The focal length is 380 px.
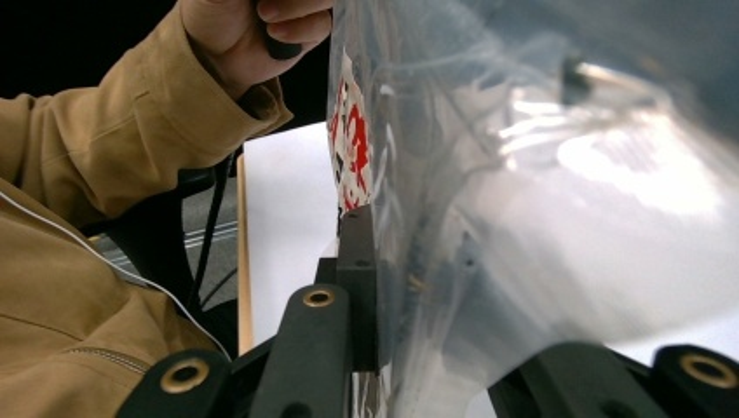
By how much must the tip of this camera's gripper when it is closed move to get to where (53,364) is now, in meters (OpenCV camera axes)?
(-0.188, 0.082, 0.101)

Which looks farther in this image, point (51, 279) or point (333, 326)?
point (51, 279)

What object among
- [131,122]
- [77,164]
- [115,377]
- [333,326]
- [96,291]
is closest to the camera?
[333,326]

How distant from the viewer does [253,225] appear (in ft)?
1.33

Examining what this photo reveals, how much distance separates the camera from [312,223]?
1.293 ft

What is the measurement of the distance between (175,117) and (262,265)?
15.0 cm

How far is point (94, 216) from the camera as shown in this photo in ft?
1.34

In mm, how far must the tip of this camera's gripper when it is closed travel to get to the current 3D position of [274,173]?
388

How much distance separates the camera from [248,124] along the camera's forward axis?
12.18 inches

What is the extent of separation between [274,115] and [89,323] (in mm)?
208

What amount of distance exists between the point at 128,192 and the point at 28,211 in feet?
0.26

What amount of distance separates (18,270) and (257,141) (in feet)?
1.07

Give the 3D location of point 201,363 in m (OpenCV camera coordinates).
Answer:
(-0.026, 0.024, 0.058)

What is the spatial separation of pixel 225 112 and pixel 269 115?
0.04m

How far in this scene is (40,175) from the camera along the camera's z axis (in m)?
0.36

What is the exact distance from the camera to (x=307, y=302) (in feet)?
0.23

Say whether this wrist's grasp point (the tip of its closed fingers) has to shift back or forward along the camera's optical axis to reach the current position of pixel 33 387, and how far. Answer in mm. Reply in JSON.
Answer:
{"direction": "forward", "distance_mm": 90}

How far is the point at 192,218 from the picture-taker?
151.3 centimetres

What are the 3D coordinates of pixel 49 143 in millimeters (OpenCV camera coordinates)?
(-301, -62, 354)

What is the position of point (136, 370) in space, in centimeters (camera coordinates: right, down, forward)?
(-14.0, 9.7, 22.7)

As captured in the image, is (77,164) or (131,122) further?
(77,164)

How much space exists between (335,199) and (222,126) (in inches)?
5.92

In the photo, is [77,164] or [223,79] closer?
[223,79]

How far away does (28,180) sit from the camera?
354mm

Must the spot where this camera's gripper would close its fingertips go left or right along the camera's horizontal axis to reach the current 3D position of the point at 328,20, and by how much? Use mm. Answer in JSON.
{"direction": "left", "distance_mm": 35}

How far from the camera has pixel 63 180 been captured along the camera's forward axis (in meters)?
0.36

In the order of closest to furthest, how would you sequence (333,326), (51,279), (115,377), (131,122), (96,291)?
(333,326) → (115,377) → (51,279) → (96,291) → (131,122)
